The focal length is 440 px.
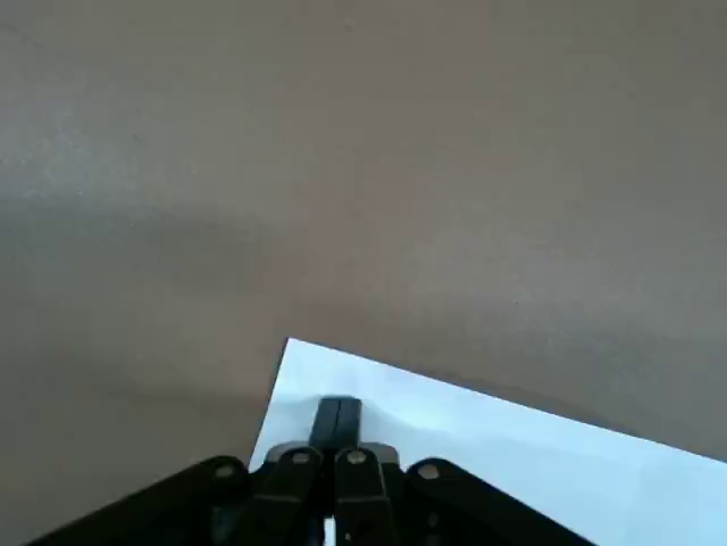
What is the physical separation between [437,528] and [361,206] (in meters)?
0.104

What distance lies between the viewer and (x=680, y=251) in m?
0.172

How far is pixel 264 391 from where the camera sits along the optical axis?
0.158 m

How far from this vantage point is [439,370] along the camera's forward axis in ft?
0.536

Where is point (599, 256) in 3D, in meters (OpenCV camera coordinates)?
(0.090, -0.009, 0.168)

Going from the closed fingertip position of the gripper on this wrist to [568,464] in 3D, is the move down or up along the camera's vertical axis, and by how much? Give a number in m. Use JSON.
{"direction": "down", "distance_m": 0.020}

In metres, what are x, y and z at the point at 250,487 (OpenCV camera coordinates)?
(-0.027, 0.049, 0.104)

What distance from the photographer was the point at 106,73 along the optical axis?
150mm

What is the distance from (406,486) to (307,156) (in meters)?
0.111

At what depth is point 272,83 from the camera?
15.5 centimetres

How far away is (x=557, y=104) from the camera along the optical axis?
0.542ft

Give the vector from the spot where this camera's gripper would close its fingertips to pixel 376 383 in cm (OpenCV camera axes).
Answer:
(1.2, -1.3, 0.4)

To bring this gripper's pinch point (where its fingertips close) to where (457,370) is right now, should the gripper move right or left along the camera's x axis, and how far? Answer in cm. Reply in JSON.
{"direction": "right", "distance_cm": 4.2}

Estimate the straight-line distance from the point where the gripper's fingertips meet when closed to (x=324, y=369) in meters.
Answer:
0.020

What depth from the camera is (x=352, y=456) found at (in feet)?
0.359

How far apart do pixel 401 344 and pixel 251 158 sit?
8.5cm

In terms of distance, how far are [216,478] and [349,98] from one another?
0.128 meters

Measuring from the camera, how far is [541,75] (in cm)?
16.4

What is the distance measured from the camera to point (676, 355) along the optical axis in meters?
0.173

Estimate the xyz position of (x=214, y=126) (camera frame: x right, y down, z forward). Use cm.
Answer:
(-5.3, -5.3, 15.4)

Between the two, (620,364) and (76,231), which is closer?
(76,231)

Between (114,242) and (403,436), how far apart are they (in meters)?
0.123
